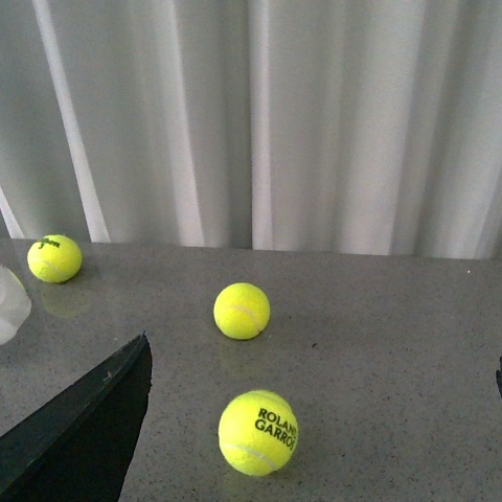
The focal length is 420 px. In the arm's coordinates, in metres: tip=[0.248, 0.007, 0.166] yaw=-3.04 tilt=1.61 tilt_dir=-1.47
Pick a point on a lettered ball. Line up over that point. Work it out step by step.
Lettered ball: at (258, 431)
Where the gripper would land: below the image
Error right in the image ≈ -0.032 m
Error up in the image ≈ 0.141 m
Image right, in the arm's axes = (cos(yaw), sin(yaw)) = (cos(-3.04), sin(-3.04)) = (-0.995, -0.101)
Image up, in the arm's axes = (-sin(yaw), cos(yaw)) = (0.101, -0.995)
Move = error right × image right + error up × image up = -0.032 × (-0.995, -0.101) + 0.141 × (0.101, -0.995) = (0.046, -0.137) m
New position = tip + move = (0.248, 0.007) + (0.046, -0.137) = (0.294, -0.130) m
Distance to move = √(0.046² + (-0.137)²) = 0.145 m
Lined up before the move (within 0.02 m)? 0.145 ≥ 0.02, so no
